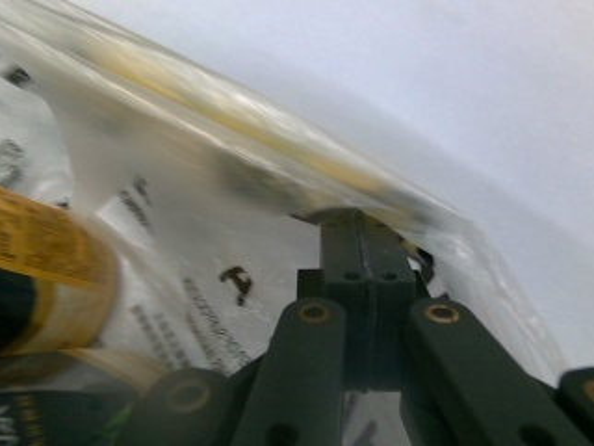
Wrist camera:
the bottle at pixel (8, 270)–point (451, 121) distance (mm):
150
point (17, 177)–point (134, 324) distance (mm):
86
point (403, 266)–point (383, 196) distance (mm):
32
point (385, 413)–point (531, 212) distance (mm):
89
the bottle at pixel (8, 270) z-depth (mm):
109
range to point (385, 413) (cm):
8.6
